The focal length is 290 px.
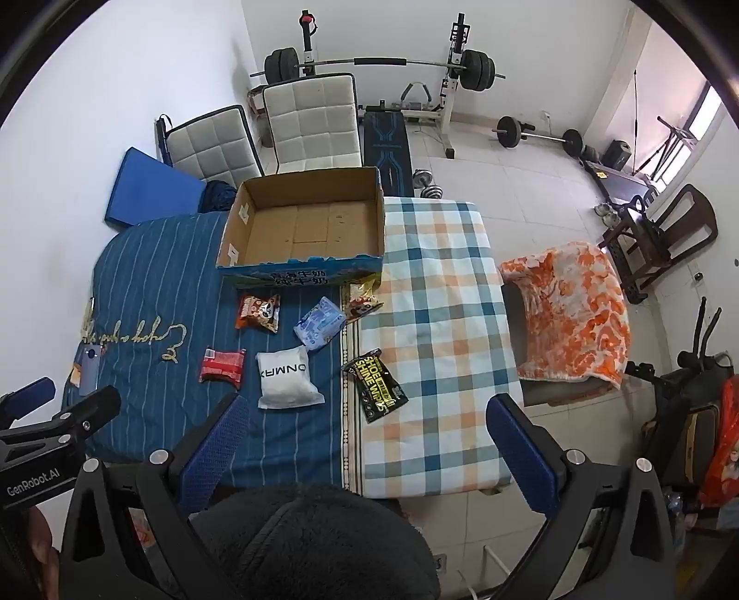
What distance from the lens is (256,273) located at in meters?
0.528

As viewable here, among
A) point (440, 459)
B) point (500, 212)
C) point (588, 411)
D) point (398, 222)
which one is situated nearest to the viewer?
point (440, 459)

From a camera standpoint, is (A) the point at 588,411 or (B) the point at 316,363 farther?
(A) the point at 588,411

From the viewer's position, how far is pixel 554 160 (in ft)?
6.683

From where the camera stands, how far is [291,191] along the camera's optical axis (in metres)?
0.645

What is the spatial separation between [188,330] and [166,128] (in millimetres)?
954

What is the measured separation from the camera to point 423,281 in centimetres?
59.3

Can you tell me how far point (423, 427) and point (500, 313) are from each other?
0.948ft

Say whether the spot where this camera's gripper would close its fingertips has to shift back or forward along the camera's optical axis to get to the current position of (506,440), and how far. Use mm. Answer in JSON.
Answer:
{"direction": "back", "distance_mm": 34}

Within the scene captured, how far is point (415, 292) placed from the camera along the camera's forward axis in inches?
23.01

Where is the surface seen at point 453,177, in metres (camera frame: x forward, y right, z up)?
(1.819, 0.627, 0.967)

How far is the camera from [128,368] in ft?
1.702

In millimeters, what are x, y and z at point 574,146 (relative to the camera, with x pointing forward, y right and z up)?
(1980, 2152, 1715)

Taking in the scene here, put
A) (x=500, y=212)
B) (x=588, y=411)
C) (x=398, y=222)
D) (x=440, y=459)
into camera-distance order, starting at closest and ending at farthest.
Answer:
(x=440, y=459) → (x=398, y=222) → (x=588, y=411) → (x=500, y=212)

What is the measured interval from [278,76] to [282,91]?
73.1 cm

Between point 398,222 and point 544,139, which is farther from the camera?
point 544,139

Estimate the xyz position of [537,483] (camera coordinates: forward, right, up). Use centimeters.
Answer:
(6.9, 5.7, -5.7)

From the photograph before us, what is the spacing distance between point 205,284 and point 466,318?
601mm

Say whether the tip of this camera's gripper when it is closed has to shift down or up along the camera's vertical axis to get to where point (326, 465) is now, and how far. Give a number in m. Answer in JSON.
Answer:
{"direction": "down", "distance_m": 0.241}

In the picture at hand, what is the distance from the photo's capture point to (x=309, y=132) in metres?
1.085

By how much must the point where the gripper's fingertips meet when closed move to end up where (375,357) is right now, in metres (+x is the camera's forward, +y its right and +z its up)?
(0.389, 0.015, -0.047)

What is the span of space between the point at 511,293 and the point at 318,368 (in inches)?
26.84

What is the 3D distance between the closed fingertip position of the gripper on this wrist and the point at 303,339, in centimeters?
41.4

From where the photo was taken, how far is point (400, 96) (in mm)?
1816

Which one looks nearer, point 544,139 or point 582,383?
point 582,383

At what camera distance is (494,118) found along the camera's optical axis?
2.034 meters

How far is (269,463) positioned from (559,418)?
145.4 centimetres
